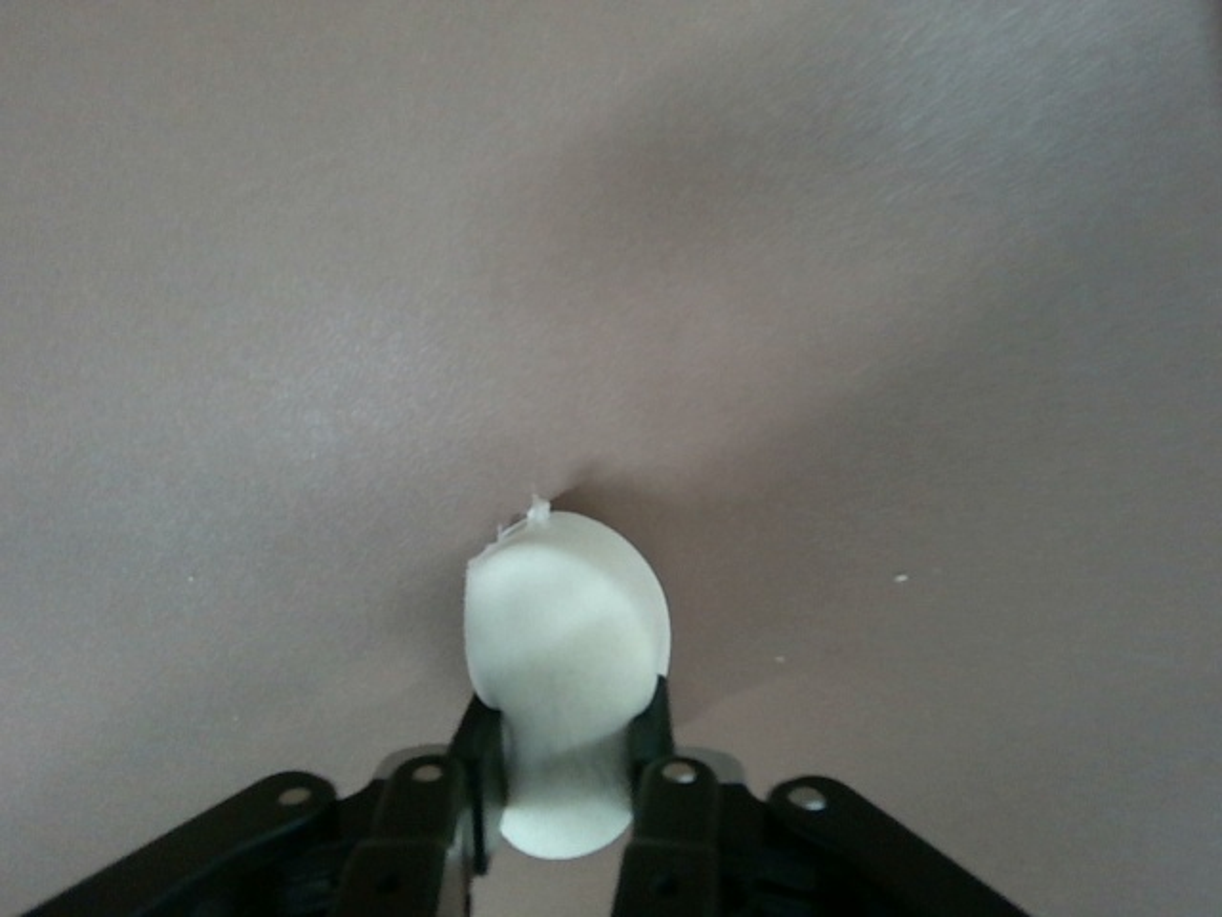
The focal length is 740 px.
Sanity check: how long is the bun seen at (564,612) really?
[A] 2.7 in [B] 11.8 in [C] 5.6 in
A
